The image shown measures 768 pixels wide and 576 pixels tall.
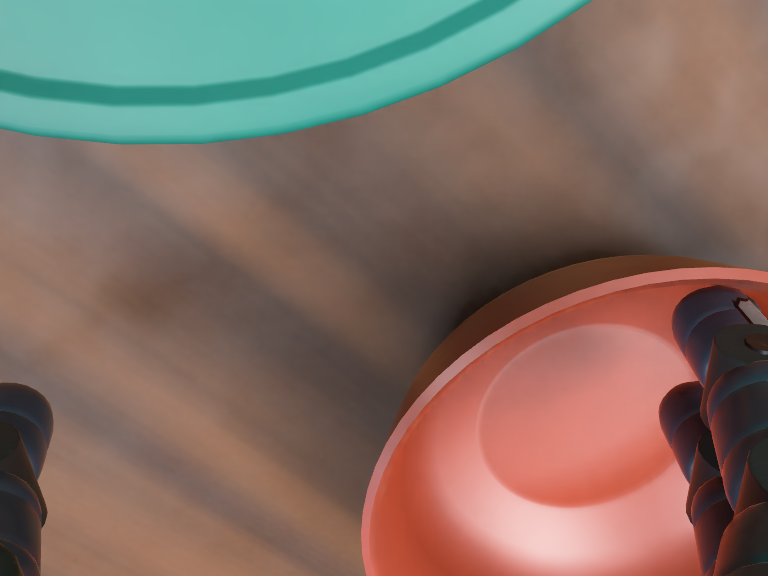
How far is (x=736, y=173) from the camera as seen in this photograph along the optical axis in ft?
0.453

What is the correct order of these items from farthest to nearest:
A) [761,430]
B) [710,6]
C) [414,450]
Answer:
[414,450] → [710,6] → [761,430]

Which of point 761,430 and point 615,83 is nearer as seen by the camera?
point 761,430

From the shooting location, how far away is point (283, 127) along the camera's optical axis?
8.0 centimetres

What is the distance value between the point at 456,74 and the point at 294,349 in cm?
8.8

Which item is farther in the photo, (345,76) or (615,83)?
(615,83)

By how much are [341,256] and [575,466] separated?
7.9 centimetres

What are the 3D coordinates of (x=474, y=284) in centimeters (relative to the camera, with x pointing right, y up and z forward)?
(2.1, 0.1, 14.6)

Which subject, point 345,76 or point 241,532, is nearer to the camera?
point 345,76

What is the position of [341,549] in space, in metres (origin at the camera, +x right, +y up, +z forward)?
(-0.012, -0.073, 0.179)

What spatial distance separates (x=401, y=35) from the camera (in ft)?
0.256

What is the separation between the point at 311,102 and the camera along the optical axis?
7.9 cm

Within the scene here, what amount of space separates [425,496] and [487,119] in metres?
0.087

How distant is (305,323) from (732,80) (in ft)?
0.339

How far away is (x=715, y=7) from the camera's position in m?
0.124

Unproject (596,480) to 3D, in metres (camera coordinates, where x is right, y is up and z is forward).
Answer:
(0.054, -0.049, 0.163)

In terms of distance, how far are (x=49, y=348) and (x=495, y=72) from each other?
0.116 meters

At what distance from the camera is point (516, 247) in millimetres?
143

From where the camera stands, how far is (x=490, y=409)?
0.153 m

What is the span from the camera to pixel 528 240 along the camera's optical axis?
0.467 ft

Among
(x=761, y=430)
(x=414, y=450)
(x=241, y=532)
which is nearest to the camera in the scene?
(x=761, y=430)

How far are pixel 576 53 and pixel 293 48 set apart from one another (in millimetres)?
70

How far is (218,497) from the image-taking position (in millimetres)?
169
